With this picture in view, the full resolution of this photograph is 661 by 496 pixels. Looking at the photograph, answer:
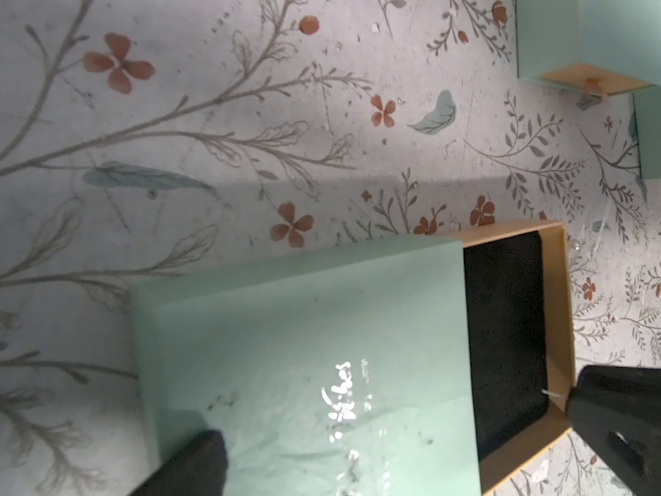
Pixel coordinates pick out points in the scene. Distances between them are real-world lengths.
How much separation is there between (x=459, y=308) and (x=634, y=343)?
0.727 ft

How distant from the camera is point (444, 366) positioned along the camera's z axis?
130 mm

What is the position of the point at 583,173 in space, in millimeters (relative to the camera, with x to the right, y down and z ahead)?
(150, -41, 226)

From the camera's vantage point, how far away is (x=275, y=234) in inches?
5.71

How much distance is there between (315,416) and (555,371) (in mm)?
123

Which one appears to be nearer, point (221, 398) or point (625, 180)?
point (221, 398)

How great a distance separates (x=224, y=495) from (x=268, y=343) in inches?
1.21

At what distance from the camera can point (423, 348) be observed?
0.127 meters

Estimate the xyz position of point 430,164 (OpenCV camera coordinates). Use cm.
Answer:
(4.2, -3.3, 17.2)

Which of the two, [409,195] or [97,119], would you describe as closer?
[97,119]

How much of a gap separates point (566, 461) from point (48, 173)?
0.867 feet

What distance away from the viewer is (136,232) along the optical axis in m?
0.129

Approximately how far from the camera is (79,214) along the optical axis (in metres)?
0.123

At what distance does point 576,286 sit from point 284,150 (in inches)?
7.28

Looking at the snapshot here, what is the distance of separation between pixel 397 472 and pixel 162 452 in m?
0.062

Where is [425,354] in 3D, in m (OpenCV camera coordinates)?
(0.029, 0.030, 0.127)

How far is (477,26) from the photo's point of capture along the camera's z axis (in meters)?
0.180

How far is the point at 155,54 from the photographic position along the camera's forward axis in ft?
0.416

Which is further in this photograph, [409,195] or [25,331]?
[409,195]

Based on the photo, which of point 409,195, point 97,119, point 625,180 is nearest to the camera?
point 97,119

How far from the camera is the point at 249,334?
0.104m

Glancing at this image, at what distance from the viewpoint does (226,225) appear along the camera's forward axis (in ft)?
0.453

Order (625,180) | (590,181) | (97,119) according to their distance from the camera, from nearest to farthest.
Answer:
1. (97,119)
2. (590,181)
3. (625,180)
